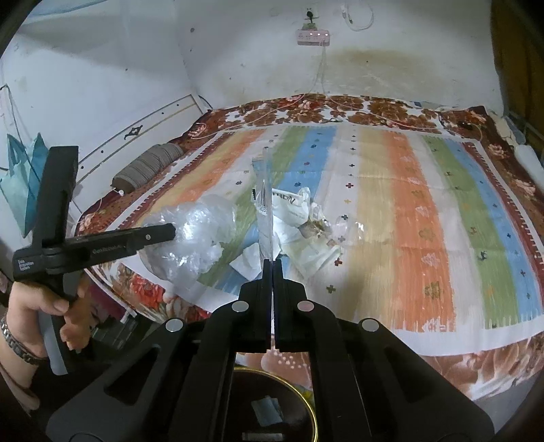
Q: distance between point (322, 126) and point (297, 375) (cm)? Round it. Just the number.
91

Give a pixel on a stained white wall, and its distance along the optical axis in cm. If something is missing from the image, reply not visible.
(390, 68), 77 cm

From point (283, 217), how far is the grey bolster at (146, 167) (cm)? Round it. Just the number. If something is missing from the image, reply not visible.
79

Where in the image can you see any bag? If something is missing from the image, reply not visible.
(194, 241)

